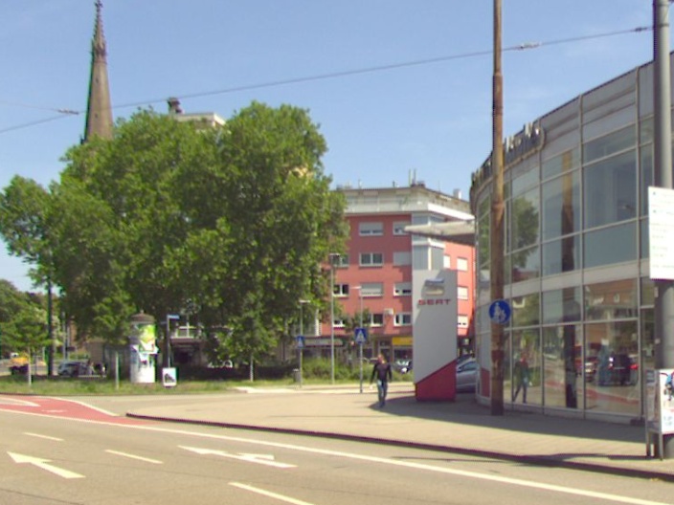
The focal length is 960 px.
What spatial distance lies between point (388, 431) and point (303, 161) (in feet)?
158

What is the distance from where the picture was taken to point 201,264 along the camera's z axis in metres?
62.0

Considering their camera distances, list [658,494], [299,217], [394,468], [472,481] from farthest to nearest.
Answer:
[299,217]
[394,468]
[472,481]
[658,494]

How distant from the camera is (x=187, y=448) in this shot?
17.8 m

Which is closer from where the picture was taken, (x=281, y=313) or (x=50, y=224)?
(x=281, y=313)

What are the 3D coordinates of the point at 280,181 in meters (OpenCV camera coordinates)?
(-3.72, -4.60, 66.23)

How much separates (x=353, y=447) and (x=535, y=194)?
12.5 metres

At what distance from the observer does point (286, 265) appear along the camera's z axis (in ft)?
227

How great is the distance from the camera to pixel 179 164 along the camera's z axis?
239 ft

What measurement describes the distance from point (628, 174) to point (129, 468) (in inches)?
572

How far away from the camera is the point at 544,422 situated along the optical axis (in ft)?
65.0

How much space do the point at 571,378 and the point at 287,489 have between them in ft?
45.6

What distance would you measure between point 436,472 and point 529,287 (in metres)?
11.8

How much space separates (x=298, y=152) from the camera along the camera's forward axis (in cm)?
6651

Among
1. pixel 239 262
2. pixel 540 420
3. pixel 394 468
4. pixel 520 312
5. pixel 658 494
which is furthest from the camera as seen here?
pixel 239 262

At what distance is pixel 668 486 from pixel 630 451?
2.96 metres

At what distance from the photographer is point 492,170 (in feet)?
76.7

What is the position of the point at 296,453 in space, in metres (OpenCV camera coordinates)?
(-0.66, 3.29, 15.97)

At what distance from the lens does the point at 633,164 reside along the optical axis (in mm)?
22308

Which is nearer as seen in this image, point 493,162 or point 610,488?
point 610,488

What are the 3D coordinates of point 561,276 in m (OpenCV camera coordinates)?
(5.24, 0.54, 21.89)

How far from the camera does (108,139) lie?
75641mm

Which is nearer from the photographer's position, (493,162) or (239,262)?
(493,162)
